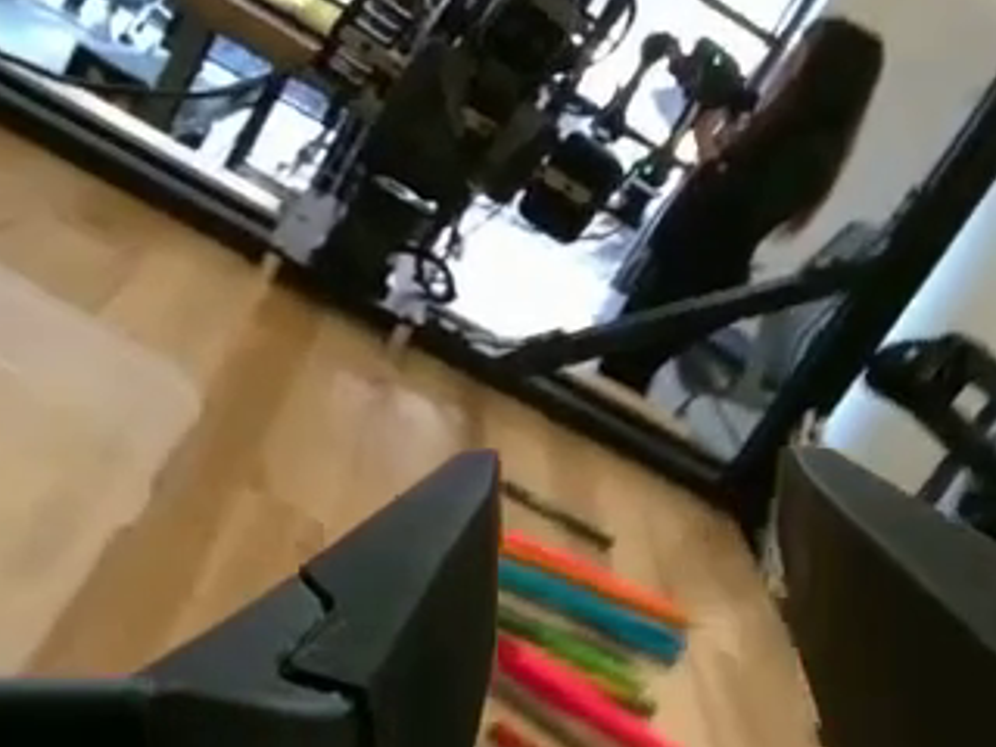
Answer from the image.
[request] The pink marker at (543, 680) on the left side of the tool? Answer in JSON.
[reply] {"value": true}
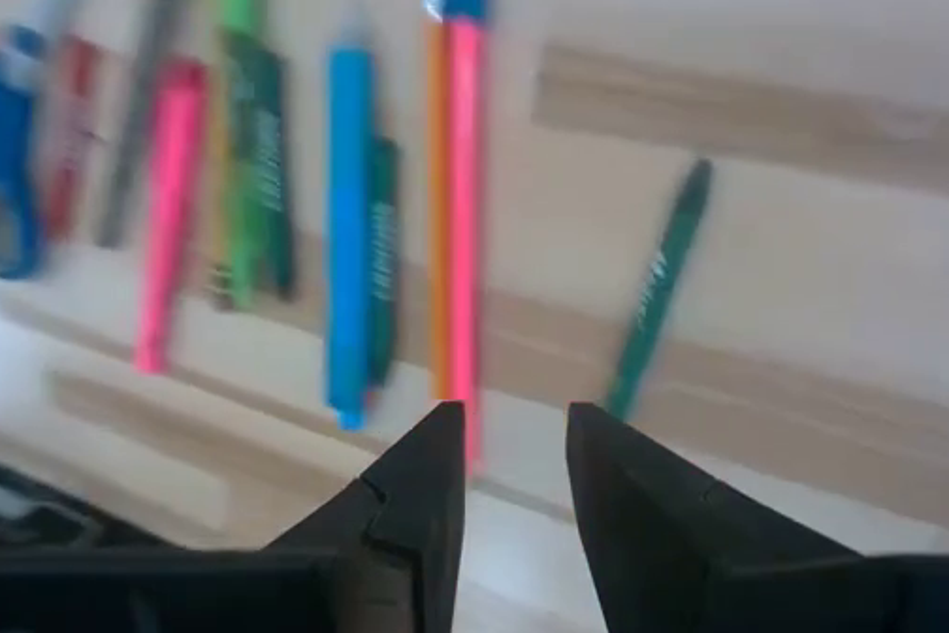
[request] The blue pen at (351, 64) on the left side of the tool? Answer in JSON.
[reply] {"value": true}
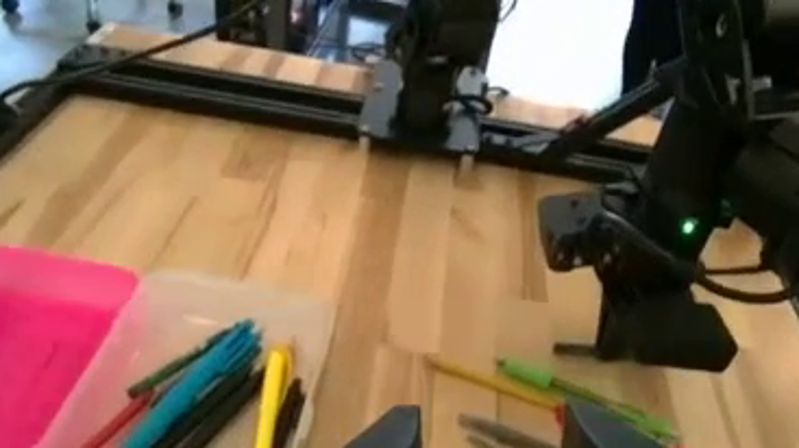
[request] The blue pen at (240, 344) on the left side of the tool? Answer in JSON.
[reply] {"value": true}
